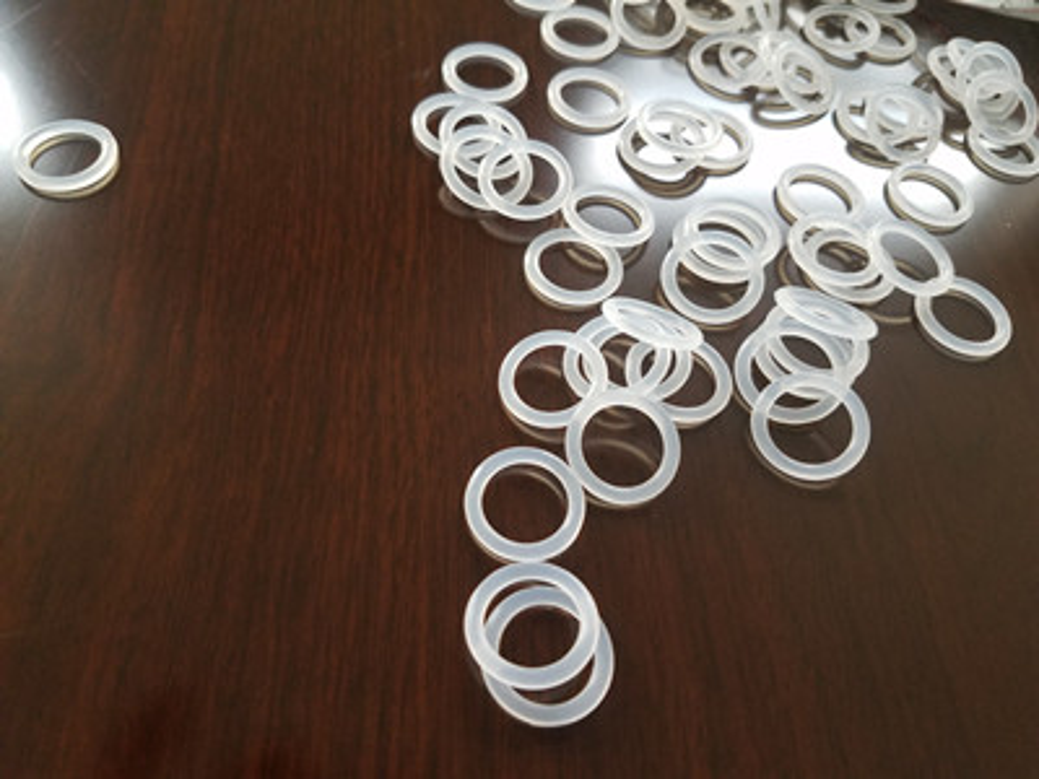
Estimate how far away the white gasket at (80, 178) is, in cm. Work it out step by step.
Edge pixels: (13, 159), (120, 159)
True size ≈ 3.2 cm
Size in the image = 120 − 13 = 107 px
Focal length ≈ 780 px
Depth = focal length × true size / size in the image = 780 × 3.2 / 107 = 23.3 cm
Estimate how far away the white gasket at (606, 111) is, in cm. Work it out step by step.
Edge pixels: (547, 99), (630, 99)
True size ≈ 2.5 cm
Size in the image = 630 − 547 = 83 px
Depth = focal length × true size / size in the image = 780 × 2.5 / 83 = 23.5 cm
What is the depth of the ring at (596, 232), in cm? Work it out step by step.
Edge pixels: (564, 202), (653, 233)
True size ≈ 2.9 cm
Size in the image = √((653 − 564)² + (233 − 202)²) = 94 px
Depth = focal length × true size / size in the image = 780 × 2.9 / 94 = 24.1 cm
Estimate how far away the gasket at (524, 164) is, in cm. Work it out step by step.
Edge pixels: (476, 178), (573, 178)
True size ≈ 2.5 cm
Size in the image = 573 − 476 = 97 px
Depth = focal length × true size / size in the image = 780 × 2.5 / 97 = 20.1 cm
